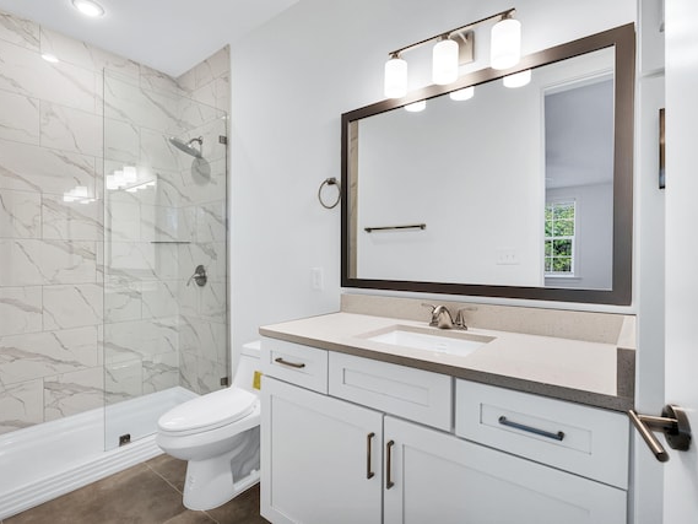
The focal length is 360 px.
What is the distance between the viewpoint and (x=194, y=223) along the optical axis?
2.53 meters

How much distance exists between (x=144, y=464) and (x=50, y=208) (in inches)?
66.2

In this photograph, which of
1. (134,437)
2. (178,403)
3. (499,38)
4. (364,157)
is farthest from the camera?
(178,403)

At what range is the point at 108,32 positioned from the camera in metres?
2.30

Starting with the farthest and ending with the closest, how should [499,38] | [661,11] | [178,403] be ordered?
[178,403]
[499,38]
[661,11]

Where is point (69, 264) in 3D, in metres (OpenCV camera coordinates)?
(-1.83, 0.02, 2.38)

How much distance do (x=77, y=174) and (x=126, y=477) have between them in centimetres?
190

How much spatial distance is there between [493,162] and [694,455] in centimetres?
118

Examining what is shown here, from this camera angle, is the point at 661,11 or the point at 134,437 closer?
the point at 661,11

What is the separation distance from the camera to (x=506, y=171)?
1.40m

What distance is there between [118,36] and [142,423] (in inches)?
96.9

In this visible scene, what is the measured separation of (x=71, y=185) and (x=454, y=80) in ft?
8.03

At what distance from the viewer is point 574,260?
126cm

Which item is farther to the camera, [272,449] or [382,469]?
[272,449]

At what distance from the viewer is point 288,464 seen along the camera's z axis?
140 cm

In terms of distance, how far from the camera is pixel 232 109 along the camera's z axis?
97.9 inches

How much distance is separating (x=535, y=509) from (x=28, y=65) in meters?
3.29

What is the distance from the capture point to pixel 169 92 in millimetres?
2843

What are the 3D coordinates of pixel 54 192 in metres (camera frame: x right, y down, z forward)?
(-1.88, -0.45, 2.32)

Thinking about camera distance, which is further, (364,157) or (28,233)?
(28,233)

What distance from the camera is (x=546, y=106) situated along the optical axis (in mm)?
1315

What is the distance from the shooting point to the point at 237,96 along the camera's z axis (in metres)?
2.45

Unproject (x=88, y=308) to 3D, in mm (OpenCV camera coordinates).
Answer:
(-1759, 315, 2454)
